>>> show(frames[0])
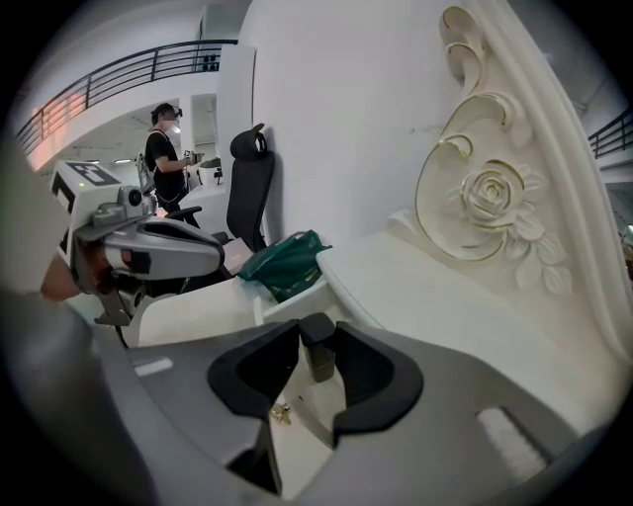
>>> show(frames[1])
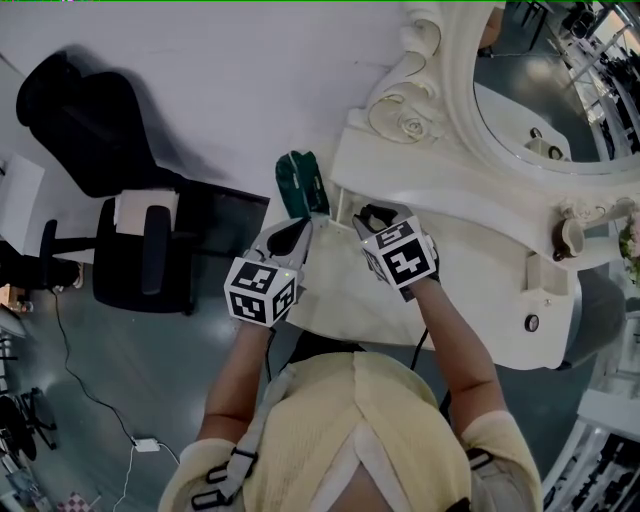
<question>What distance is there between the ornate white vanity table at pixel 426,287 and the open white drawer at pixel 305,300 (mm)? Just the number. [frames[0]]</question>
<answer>124</answer>
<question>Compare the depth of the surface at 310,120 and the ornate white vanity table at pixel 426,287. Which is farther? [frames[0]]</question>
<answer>surface at 310,120</answer>
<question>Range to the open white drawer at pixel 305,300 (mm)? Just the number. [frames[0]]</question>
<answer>146</answer>
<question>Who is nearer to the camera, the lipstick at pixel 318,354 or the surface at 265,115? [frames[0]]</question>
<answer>lipstick at pixel 318,354</answer>
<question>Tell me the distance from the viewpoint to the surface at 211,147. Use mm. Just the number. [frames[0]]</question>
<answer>2896</answer>
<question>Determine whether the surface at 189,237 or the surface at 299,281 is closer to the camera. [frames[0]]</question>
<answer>surface at 189,237</answer>
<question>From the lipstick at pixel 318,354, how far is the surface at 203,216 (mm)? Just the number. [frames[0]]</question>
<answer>1320</answer>
